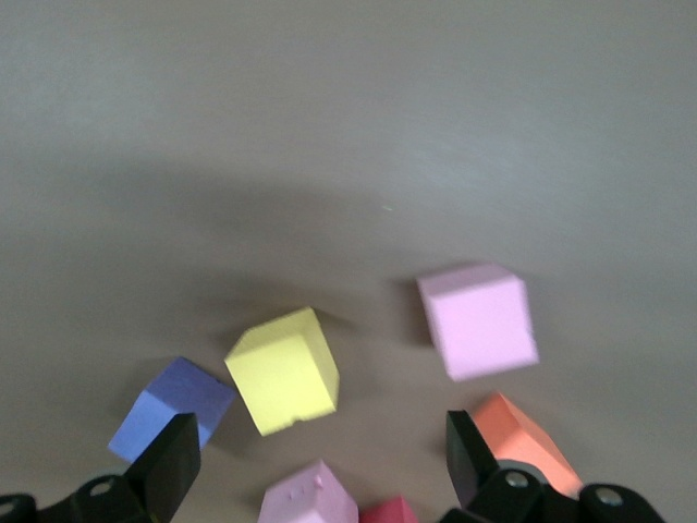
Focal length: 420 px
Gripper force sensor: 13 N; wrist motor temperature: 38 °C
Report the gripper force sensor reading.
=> 13 N
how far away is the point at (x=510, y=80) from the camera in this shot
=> 30.2 cm
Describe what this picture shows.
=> Several colourful blocks, including yellow, blue, pink and orange ones, lie scattered on a plain grey surface near two black gripper fingers.
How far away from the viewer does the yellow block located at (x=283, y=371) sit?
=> 29.1 cm
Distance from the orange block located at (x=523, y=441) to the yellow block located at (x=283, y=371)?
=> 17.8 cm
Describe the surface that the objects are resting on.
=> A plain, smooth grey surface
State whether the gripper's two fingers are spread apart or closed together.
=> Spread apart
